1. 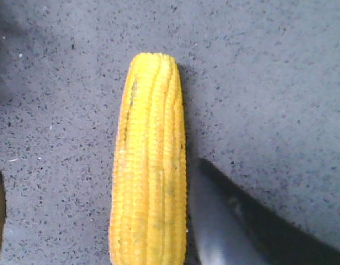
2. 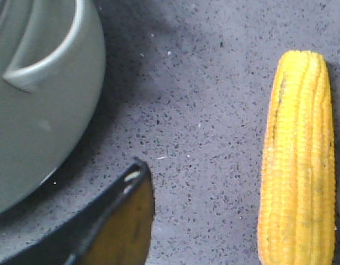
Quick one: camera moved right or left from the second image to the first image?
right

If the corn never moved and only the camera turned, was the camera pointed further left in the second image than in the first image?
yes

